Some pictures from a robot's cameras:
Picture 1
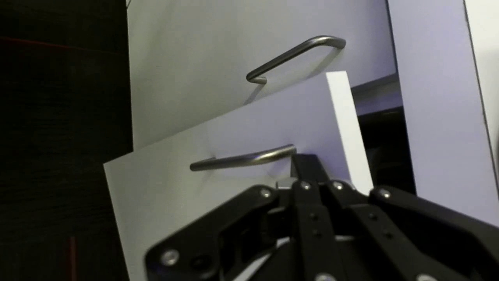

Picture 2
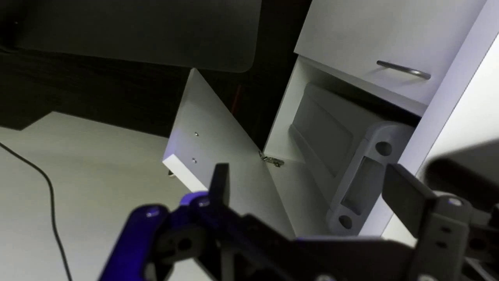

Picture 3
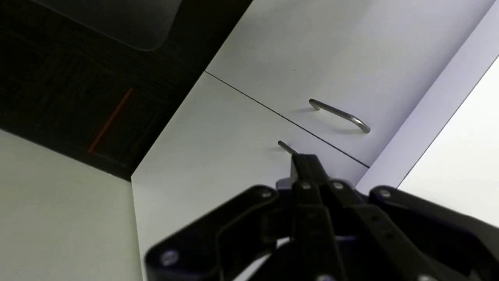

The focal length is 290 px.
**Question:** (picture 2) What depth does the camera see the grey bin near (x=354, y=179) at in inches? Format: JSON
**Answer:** {"answer_in": 23.2}

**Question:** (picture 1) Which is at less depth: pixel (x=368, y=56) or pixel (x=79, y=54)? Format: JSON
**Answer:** {"answer": "pixel (x=368, y=56)"}

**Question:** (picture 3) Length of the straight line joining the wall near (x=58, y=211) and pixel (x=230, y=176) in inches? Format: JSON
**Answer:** {"answer_in": 16.0}

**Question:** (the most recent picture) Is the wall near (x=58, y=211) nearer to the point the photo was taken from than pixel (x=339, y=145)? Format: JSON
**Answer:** {"answer": false}

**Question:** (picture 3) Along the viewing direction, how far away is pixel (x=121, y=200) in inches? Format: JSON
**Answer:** {"answer_in": 33.8}

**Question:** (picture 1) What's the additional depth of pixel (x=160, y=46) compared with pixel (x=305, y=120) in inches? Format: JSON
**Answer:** {"answer_in": 18.4}

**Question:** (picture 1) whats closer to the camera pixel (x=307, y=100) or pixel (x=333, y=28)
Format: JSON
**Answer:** {"answer": "pixel (x=307, y=100)"}

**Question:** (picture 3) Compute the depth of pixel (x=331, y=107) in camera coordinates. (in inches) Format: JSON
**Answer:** {"answer_in": 16.0}

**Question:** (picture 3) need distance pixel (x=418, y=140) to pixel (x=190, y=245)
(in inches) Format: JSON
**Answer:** {"answer_in": 11.1}

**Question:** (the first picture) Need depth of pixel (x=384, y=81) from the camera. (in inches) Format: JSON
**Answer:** {"answer_in": 8.6}

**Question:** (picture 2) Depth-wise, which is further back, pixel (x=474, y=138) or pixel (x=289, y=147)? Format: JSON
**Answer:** {"answer": "pixel (x=289, y=147)"}

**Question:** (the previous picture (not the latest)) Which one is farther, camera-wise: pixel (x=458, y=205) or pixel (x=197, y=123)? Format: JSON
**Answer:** {"answer": "pixel (x=197, y=123)"}

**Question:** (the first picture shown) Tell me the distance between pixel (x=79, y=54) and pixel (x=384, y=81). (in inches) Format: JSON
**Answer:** {"answer_in": 36.1}

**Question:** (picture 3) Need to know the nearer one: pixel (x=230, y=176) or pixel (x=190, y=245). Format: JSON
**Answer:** {"answer": "pixel (x=190, y=245)"}

